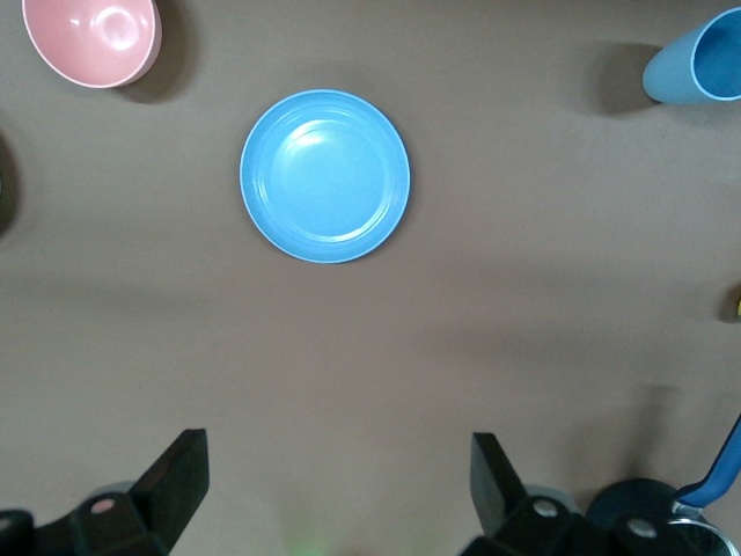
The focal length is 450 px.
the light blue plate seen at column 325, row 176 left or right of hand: left
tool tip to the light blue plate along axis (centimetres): 39.5
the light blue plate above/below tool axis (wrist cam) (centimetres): up 13.9
